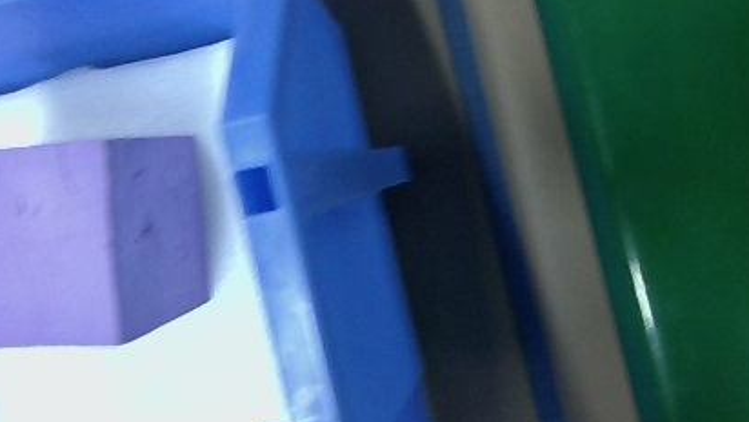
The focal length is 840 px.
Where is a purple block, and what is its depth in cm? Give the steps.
Pixel: (60, 244)
Endpoints: (48, 146), (66, 344)
Apparent span = √((66 - 48)² + (344 - 146)²) = 199 px
True span ≈ 5.5 cm
Depth = focal length · true span / apparent span = 840 · 5.5 / 199 = 23.2 cm
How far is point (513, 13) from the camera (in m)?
0.311
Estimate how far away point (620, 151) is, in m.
0.241
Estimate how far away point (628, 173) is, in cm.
24.1
